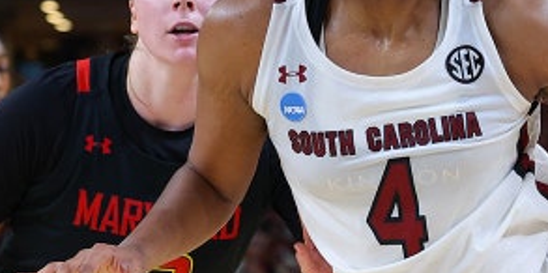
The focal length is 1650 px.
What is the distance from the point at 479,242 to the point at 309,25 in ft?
1.79

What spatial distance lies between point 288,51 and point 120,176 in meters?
0.81

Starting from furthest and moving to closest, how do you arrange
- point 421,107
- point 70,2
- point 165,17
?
point 70,2, point 165,17, point 421,107

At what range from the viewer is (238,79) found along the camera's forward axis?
3.38m

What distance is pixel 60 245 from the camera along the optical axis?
3.99 m

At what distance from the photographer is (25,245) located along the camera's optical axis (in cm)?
403

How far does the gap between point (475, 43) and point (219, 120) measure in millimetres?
607

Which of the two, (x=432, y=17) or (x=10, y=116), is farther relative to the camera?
(x=10, y=116)

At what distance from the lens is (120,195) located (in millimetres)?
3941

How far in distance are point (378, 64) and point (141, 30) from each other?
0.82 m

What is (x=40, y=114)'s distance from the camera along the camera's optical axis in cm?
391

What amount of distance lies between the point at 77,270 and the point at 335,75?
0.64m

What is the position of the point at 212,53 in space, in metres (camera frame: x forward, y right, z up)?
(3.37, -0.13, 0.17)

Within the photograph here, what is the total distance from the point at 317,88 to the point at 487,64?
34cm

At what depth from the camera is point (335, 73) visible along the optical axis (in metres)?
3.23

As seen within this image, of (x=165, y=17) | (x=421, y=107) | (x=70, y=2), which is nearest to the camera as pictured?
(x=421, y=107)

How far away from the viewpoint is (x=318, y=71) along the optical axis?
3250 millimetres

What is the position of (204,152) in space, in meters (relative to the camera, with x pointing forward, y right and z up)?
(3.57, -0.15, -0.03)

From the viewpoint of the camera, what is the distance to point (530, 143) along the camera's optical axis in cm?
332

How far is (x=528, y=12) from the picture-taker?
3140mm

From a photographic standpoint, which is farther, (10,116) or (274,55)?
(10,116)

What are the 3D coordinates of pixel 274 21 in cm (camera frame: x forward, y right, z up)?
(329, 0, 23)

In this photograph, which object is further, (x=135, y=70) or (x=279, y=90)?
(x=135, y=70)
